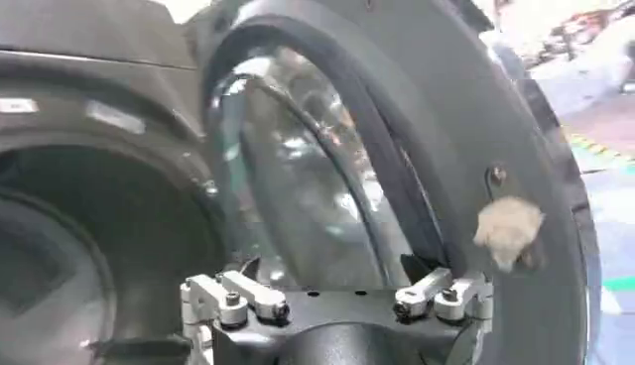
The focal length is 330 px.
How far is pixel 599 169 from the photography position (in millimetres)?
1670

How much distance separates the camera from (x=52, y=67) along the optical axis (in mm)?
407

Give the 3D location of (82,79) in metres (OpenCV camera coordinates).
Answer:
(-0.317, -0.144, 0.437)

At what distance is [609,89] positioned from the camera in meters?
3.140

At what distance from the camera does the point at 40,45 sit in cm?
39.6

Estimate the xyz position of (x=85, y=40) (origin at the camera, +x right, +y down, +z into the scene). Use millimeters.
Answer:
(-317, -200, 442)

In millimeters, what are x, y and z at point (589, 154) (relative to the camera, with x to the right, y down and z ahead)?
(1615, -194, 1933)

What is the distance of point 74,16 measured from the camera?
0.436 meters

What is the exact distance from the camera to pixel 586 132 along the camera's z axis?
239.4cm

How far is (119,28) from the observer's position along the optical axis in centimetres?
48.6

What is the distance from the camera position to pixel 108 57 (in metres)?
0.463

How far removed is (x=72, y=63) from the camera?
42.6 centimetres
